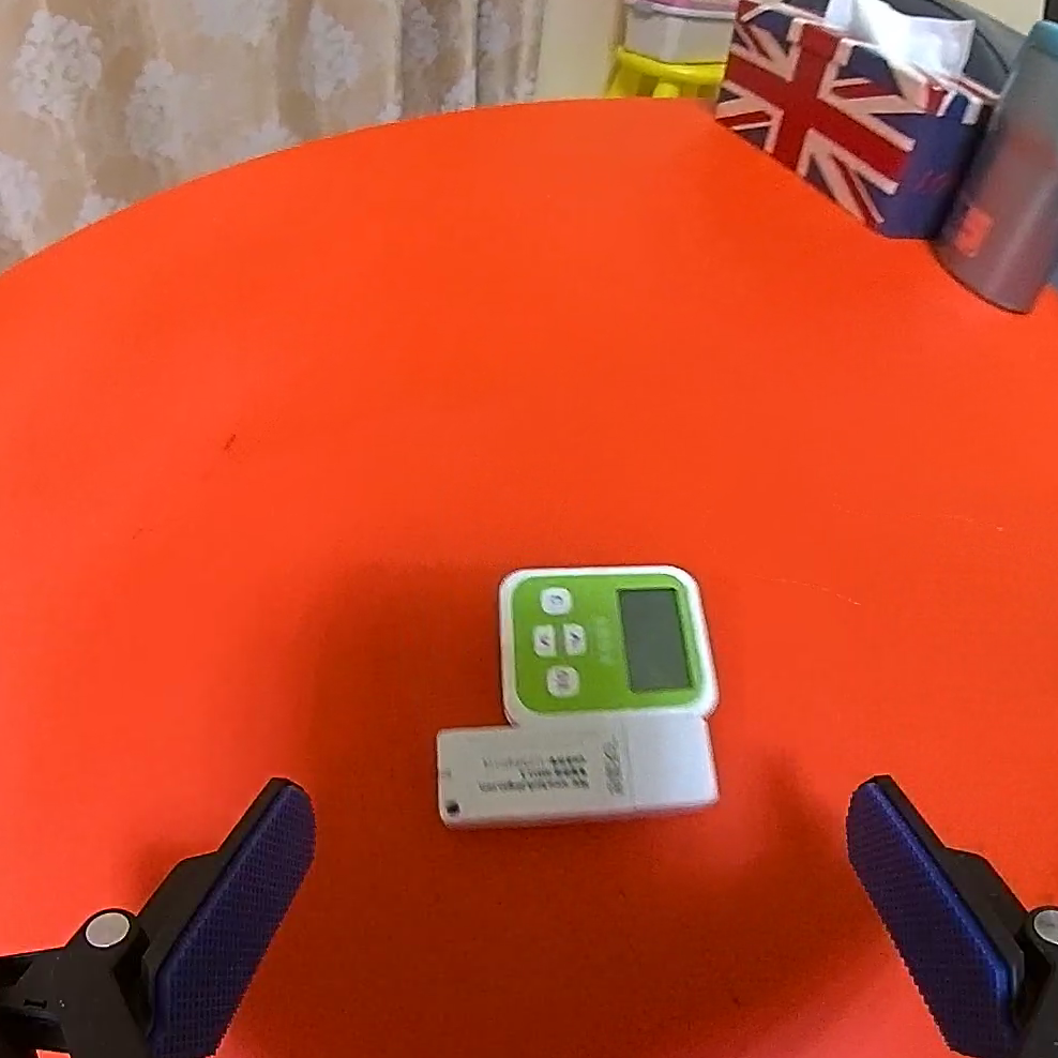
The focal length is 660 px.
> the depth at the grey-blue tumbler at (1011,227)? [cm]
23.1
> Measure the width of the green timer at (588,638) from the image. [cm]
4.8
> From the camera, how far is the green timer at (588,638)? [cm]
14.8
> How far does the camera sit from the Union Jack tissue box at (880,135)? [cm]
24.3
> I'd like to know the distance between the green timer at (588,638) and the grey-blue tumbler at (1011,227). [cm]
29.7
